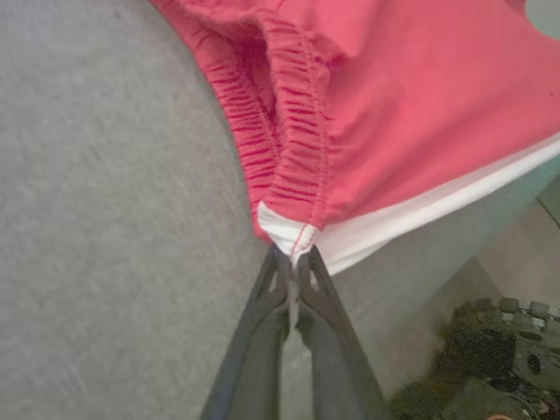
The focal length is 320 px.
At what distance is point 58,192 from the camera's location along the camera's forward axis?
0.112m

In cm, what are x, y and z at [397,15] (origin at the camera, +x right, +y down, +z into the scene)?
(6.7, -11.1, 18.0)

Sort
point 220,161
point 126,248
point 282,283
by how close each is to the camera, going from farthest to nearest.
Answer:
point 220,161 → point 126,248 → point 282,283

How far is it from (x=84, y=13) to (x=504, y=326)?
0.581m

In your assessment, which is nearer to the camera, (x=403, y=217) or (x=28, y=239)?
(x=28, y=239)

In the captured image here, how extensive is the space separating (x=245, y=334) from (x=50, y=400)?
7.7cm

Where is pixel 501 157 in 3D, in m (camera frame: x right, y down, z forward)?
(0.118, -0.028, 0.163)

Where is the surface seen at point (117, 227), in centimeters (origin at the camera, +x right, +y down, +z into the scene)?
(-5.8, 0.6, 11.5)

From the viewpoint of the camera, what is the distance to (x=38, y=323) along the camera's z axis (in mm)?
100

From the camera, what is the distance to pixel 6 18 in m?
0.127

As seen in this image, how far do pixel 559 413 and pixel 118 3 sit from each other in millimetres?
694

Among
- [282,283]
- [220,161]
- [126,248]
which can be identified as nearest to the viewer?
[282,283]

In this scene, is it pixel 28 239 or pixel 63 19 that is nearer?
pixel 28 239

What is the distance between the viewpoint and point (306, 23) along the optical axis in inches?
5.46

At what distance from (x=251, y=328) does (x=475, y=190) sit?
134mm

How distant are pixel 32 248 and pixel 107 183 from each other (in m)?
0.032

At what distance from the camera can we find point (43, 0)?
0.134m

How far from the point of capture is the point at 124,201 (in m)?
0.119

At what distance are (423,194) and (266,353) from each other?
0.110m

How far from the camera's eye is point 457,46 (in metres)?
0.188

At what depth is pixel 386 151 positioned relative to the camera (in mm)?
137

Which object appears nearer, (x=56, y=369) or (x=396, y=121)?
(x=56, y=369)

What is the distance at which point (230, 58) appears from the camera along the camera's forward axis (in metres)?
0.141
